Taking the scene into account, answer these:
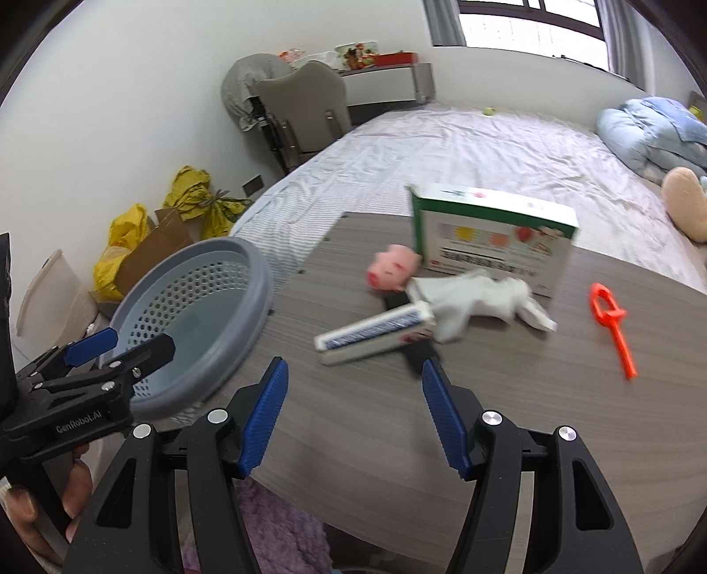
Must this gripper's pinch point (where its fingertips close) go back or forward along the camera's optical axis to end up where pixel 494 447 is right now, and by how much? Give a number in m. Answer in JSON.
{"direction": "back", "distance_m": 0.069}

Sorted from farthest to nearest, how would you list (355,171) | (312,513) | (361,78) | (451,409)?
(361,78), (355,171), (312,513), (451,409)

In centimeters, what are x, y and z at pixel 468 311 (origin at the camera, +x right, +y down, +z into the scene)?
(8.0, 0.7, 18.0)

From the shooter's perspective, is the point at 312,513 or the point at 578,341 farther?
the point at 578,341

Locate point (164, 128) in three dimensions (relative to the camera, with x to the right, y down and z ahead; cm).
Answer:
(-95.0, -86.2, 89.4)

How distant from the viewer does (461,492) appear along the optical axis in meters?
0.13

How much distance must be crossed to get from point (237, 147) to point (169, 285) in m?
1.39

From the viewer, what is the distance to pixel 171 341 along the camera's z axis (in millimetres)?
139

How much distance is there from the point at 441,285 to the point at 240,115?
1.58 metres

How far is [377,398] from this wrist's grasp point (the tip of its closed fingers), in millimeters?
64

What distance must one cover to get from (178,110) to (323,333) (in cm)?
151.4

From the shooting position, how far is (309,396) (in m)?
0.19

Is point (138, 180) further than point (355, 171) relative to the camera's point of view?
Yes

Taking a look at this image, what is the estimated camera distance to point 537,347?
0.17m

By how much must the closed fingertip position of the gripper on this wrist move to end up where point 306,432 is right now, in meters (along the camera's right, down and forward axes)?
(-0.035, 0.056, 0.046)

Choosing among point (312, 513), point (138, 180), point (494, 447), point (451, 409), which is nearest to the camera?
point (494, 447)

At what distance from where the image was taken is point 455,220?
19.5cm

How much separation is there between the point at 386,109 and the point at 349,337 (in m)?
1.49

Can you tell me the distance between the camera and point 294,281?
11.17 inches

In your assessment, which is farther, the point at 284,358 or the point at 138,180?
the point at 138,180

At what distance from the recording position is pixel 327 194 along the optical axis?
60.5cm

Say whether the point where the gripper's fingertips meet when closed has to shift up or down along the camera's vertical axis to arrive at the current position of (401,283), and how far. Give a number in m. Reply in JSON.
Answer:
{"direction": "up", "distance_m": 0.052}

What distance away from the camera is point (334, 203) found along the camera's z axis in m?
0.57

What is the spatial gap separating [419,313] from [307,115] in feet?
4.21

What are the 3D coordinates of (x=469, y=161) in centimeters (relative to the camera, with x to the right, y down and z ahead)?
(30.3, -36.9, 60.4)

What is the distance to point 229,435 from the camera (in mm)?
69

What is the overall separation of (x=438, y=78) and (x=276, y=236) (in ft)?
4.92
